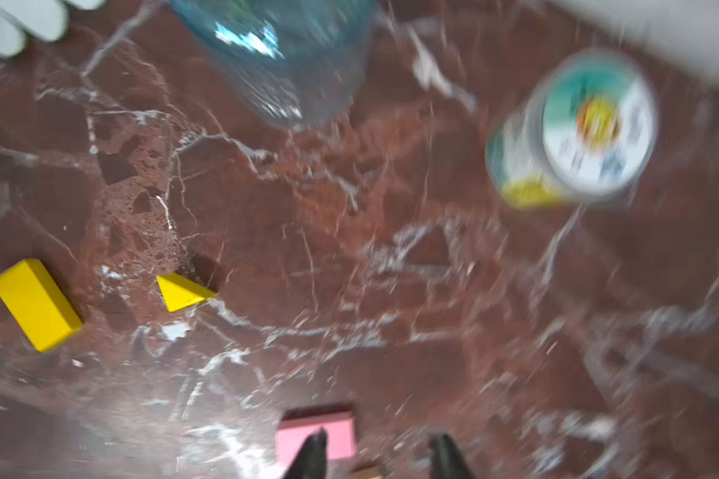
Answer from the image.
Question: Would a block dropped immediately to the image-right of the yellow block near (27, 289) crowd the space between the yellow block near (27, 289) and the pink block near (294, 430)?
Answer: Yes

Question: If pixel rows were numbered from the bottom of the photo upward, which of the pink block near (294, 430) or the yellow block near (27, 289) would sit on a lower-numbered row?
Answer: The pink block

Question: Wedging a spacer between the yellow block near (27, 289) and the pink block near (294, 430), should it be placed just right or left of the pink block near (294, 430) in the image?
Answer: Left

